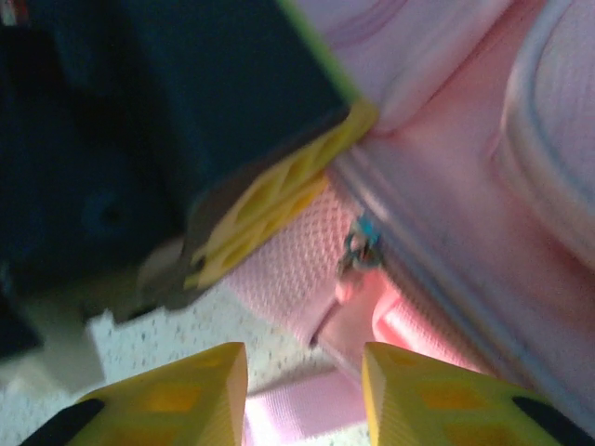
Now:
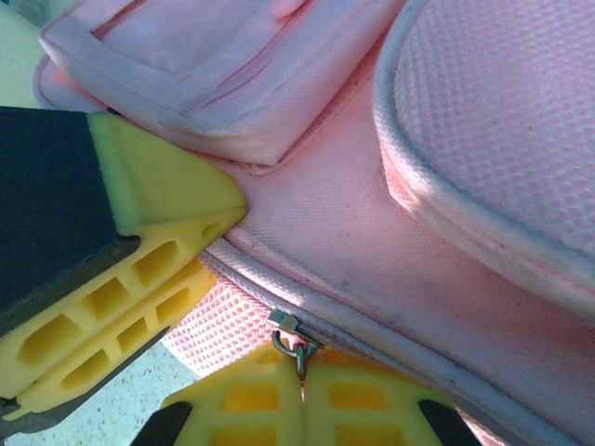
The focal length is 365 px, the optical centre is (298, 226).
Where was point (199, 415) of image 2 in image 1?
on the gripper
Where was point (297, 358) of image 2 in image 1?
on the gripper
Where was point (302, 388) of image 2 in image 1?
on the gripper
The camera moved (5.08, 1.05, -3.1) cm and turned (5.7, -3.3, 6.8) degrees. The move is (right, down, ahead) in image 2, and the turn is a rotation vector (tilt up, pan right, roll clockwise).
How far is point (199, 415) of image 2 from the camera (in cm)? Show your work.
Match in image 1: it moves with the camera, so can't triangulate
Depth ≈ 5.9 cm
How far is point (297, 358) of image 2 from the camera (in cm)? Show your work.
Match in image 1: it moves with the camera, so can't triangulate
Depth ≈ 8.0 cm
